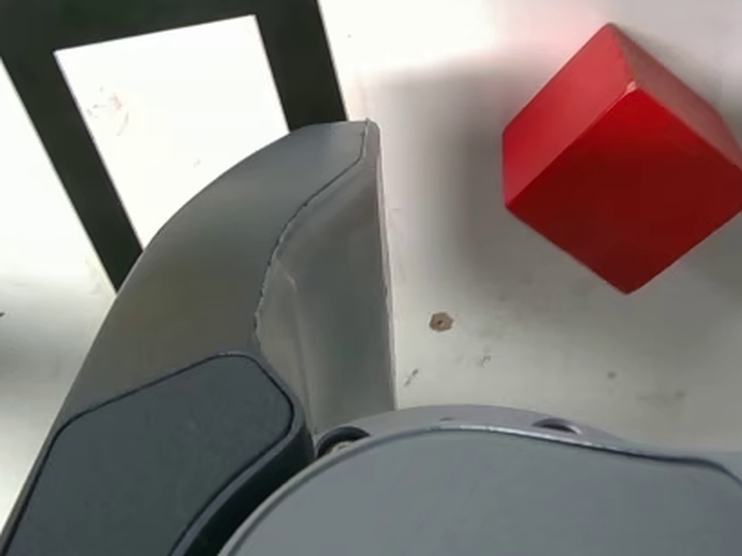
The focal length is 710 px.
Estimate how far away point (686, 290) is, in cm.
21.5
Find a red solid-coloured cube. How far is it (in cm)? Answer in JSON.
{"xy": [625, 167], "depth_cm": 15.2}
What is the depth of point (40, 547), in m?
0.06
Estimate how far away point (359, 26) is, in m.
0.18
